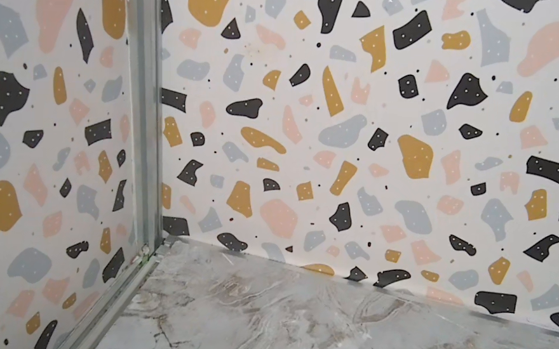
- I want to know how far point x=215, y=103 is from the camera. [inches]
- 22.9 in
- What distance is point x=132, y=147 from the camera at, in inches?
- 23.4 in
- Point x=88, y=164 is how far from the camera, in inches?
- 19.8 in
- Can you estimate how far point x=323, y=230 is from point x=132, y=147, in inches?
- 11.5 in
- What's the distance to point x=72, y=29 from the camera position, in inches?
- 17.4 in
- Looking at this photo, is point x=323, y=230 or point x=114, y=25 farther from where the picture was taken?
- point x=323, y=230
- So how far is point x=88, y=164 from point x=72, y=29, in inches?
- 5.6 in
